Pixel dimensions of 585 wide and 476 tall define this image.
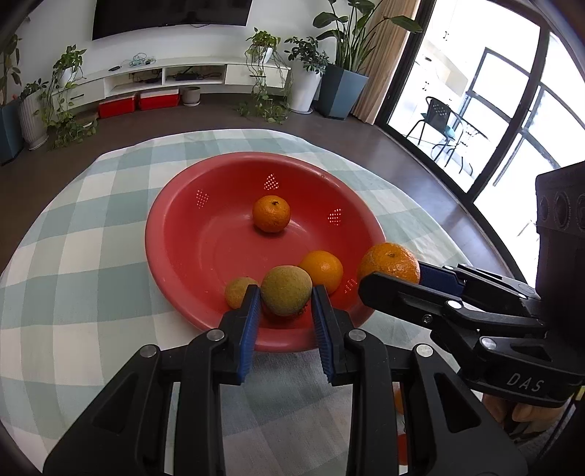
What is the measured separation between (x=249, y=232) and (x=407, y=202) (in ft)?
0.955

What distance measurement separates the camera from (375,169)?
5.032 feet

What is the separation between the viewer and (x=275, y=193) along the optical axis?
0.249 metres

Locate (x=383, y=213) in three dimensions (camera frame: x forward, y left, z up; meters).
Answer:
(0.312, -0.146, 0.032)

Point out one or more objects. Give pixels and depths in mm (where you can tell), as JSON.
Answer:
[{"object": "yellow-green round fruit", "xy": [286, 289], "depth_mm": 110}, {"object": "green-and-white checked cloth", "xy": [80, 237]}, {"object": "small yellow-green fruit", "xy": [238, 291]}, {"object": "red bowl", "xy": [176, 234], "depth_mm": 164}]

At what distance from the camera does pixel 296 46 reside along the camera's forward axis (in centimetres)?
151.1

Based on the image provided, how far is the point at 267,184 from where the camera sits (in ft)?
0.798

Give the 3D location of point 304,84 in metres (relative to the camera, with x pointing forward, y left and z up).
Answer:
(1.669, -0.170, 1.329)

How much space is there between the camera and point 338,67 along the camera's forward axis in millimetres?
1588

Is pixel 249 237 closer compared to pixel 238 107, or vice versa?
pixel 249 237

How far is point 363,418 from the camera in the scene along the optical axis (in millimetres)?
43

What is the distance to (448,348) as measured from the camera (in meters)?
0.067

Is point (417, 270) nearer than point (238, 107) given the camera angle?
Yes

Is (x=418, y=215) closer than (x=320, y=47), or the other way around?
(x=418, y=215)

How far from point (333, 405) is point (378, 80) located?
2.630 m

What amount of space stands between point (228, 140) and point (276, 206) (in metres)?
0.203

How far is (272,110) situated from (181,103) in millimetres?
809

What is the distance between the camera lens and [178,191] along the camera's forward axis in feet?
0.564
